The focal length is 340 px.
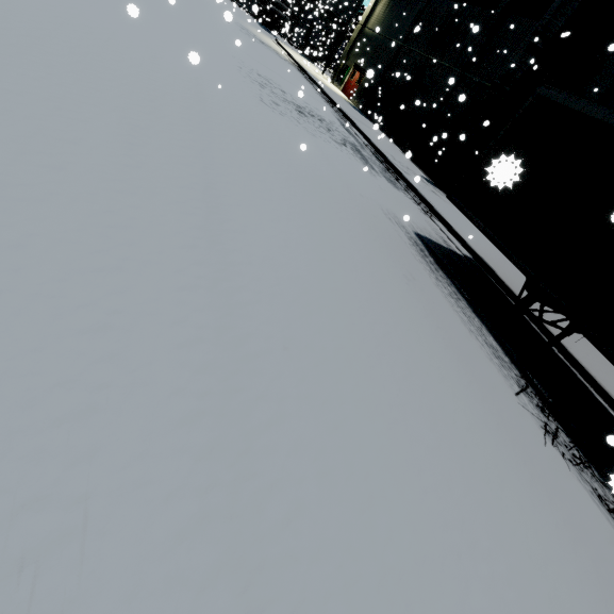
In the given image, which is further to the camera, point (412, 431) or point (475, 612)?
point (412, 431)

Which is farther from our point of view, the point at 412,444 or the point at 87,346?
the point at 412,444

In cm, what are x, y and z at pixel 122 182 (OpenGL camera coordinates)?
(-199, 135, -373)

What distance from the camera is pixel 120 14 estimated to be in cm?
888

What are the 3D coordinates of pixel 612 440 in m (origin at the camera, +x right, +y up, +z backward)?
(3.96, -1.72, -4.34)

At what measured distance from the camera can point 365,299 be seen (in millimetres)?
4811

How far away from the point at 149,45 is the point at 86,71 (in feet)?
13.4

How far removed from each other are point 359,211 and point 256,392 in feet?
19.8

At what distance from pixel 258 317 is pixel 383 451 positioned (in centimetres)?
167

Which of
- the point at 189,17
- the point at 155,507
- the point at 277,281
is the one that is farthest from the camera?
the point at 189,17

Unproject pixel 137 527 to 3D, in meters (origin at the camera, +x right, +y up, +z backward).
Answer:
(-0.85, -1.11, -1.76)

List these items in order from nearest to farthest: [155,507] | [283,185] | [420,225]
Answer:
1. [155,507]
2. [283,185]
3. [420,225]

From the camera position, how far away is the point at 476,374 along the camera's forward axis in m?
5.06

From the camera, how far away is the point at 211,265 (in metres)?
3.54

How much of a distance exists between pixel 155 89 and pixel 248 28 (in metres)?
29.0

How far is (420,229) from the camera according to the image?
9855 millimetres

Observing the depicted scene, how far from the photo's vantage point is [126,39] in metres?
7.54

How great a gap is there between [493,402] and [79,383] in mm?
4807

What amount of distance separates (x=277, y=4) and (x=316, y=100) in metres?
30.2

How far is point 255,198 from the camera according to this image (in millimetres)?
5278

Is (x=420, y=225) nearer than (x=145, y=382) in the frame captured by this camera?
No

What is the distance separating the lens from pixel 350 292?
15.6 feet

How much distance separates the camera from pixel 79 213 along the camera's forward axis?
3059 mm
